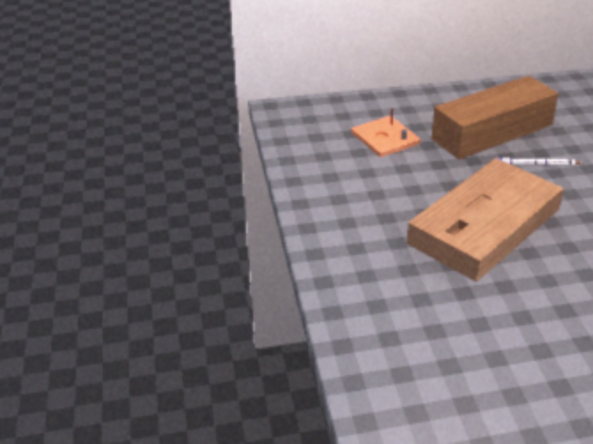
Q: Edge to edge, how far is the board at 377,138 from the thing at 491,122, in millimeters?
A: 23 millimeters.
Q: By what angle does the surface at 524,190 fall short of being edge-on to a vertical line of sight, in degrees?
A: 90°.
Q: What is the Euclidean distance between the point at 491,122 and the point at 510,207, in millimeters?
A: 206 millimeters.
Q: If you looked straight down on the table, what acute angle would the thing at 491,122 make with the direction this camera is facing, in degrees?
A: 61°.
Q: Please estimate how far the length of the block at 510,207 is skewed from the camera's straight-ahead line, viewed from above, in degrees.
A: 45°.
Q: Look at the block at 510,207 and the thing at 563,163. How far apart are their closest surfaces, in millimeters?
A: 35 millimeters.
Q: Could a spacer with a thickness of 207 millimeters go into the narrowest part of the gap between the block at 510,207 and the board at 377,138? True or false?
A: False.
